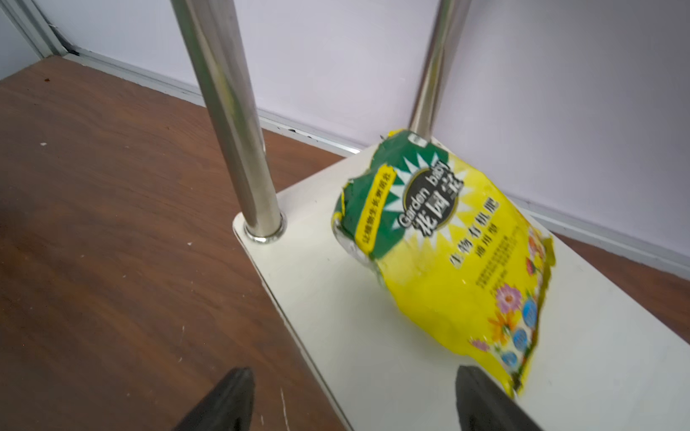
(1) What is the distance between the camera and the shelf near x=407, y=363?
Solution: 7.0 inches
(2) farther from camera: pixel x=582, y=201 or the fertilizer bag near x=451, y=253?
Solution: pixel x=582, y=201
(3) distance camera pixel x=598, y=211
Solution: 11.2 inches
(4) Report the depth value at pixel x=664, y=375.
Solution: 7.2 inches
(5) What's the 3D distance the shelf near x=407, y=363 to the fertilizer bag near x=451, y=253?
Solution: 2.8 inches
(6) closer one? pixel x=346, y=86 / pixel x=339, y=322
Solution: pixel x=339, y=322
(7) Is pixel x=534, y=323 nearer to the camera than pixel x=4, y=212, or the other way round?
Solution: pixel x=534, y=323
